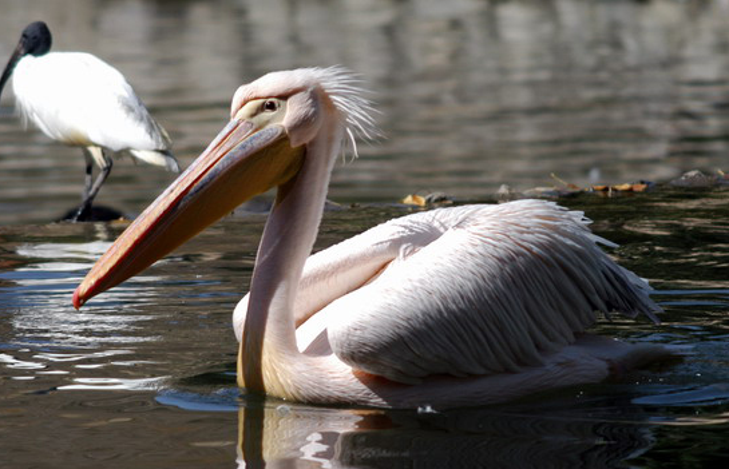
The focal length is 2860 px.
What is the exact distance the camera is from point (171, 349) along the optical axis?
8820 mm

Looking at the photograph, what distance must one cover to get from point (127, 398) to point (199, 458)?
1135 millimetres

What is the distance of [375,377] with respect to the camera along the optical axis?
7.43m

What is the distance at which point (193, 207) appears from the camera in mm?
7449

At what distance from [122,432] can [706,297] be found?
10.5 feet

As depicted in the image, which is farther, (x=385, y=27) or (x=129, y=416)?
(x=385, y=27)

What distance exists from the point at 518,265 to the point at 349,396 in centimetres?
58

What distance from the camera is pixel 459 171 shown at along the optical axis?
1964 centimetres

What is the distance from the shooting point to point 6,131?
2622 cm

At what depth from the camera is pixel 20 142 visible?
2502 centimetres

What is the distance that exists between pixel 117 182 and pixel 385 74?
39.0 feet

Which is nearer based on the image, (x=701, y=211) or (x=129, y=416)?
(x=129, y=416)

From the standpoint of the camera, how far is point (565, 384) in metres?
7.71

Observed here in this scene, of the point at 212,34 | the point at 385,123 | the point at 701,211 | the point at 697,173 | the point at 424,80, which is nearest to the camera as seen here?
the point at 701,211

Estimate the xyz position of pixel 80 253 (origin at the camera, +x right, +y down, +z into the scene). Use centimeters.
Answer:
(-127, 8, 1275)

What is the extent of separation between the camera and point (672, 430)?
6.95 m

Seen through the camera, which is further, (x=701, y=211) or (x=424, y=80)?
(x=424, y=80)

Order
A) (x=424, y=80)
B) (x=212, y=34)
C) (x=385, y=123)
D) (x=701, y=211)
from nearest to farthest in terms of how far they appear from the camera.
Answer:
(x=701, y=211)
(x=385, y=123)
(x=424, y=80)
(x=212, y=34)

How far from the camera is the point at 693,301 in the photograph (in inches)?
381

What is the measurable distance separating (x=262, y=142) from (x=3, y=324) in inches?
94.4

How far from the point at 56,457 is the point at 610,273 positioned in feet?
6.11

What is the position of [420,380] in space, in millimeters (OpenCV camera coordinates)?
(145, 377, 7390)

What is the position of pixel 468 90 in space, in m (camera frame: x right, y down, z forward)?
(1.10, -1.52, 30.11)
